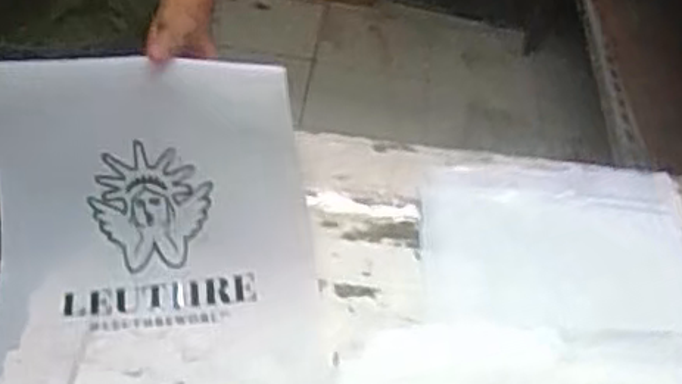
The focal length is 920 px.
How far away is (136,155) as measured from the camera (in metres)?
0.73

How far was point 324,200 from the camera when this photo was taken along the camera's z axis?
2.714 ft

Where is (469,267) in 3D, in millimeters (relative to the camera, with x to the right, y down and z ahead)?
(111, 65, 795)

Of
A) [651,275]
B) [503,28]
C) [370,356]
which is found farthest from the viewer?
[503,28]

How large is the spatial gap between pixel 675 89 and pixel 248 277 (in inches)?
47.80

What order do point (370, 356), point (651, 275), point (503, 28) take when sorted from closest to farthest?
point (370, 356)
point (651, 275)
point (503, 28)

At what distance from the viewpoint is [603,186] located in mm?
860

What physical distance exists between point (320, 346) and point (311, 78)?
1.74 metres

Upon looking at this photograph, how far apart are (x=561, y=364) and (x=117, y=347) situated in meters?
0.33

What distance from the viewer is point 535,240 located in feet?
2.63

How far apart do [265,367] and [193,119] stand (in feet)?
0.65

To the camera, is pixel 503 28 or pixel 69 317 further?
pixel 503 28

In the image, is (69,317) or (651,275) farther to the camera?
(651,275)

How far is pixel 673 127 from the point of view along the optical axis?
166.6 cm

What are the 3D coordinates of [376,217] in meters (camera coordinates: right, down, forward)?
(0.032, 0.022, 0.823)

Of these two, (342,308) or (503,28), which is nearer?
(342,308)

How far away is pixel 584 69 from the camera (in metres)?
2.28

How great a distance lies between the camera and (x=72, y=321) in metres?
0.70

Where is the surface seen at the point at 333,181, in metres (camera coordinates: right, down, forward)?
(-0.007, -0.010, 0.856)

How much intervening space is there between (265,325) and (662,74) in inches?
48.72

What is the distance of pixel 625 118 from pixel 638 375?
3.100ft

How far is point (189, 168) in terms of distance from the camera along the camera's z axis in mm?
729

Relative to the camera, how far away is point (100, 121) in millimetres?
732
